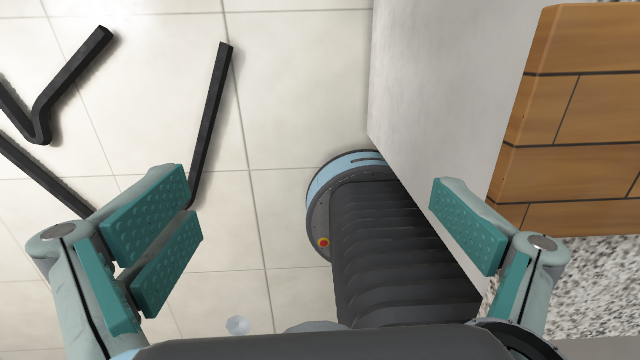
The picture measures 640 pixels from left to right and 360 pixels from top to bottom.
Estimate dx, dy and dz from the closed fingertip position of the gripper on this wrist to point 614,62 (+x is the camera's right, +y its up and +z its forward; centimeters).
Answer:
(19.6, 8.6, 3.7)

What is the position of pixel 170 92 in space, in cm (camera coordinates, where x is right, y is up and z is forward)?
(-58.1, 34.0, 100.6)

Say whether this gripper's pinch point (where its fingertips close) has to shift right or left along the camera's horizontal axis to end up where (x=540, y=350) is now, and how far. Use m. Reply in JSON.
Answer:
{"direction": "right", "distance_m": 0.039}

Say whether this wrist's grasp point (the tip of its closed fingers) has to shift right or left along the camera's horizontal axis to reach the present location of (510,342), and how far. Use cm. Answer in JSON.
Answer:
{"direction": "right", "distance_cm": 3.5}

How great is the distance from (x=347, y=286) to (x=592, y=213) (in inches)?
17.07

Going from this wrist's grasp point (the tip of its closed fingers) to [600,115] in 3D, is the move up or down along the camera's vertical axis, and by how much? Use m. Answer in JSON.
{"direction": "up", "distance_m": 0.055}

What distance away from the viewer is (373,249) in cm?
61.5

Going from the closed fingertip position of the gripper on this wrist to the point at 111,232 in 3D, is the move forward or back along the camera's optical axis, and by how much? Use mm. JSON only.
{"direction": "back", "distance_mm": 53}

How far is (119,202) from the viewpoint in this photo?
8.8 cm

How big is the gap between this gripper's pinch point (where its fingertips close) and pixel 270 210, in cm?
116.3

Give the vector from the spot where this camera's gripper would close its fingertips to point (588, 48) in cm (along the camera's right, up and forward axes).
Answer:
(17.5, 9.3, 3.3)

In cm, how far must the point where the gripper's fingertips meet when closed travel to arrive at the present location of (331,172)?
85.7

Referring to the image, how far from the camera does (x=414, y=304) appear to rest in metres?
0.472

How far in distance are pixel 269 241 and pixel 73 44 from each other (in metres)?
1.097

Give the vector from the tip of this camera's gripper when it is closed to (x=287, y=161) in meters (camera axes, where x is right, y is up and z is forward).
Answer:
(-0.141, 0.091, 1.020)

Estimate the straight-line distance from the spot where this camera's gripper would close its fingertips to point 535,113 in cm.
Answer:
17.3

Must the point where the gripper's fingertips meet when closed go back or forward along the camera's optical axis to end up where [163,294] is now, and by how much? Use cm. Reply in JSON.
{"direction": "back", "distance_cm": 3.0}

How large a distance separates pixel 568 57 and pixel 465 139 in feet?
0.763

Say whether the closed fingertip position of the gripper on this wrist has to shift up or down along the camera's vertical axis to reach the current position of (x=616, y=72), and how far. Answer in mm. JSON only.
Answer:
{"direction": "up", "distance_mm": 81}

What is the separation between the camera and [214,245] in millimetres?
1344
